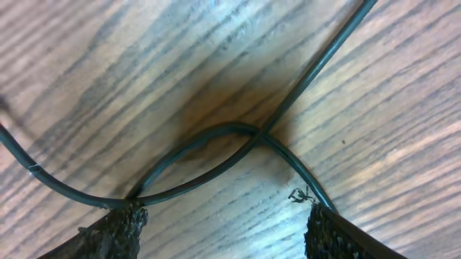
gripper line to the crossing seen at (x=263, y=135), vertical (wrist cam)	0.024 m up
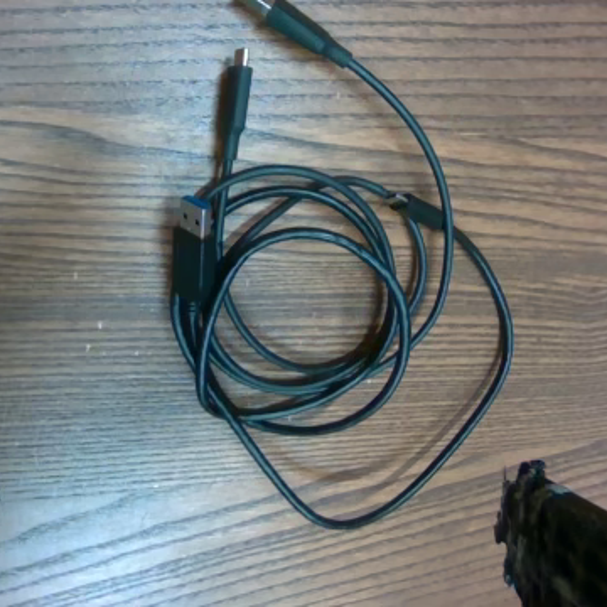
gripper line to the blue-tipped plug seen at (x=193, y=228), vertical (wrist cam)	0.008 m up
